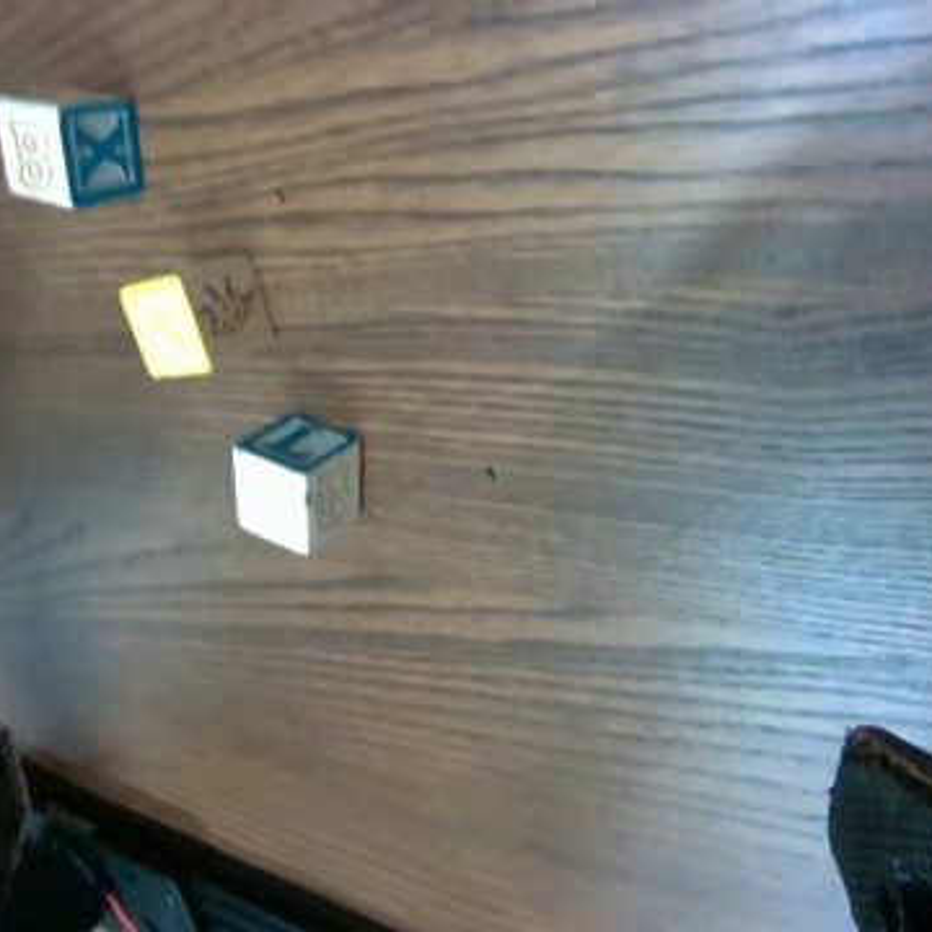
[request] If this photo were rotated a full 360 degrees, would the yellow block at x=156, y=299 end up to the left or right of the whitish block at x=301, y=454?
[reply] left
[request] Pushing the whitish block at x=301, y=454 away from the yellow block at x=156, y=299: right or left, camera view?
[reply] right
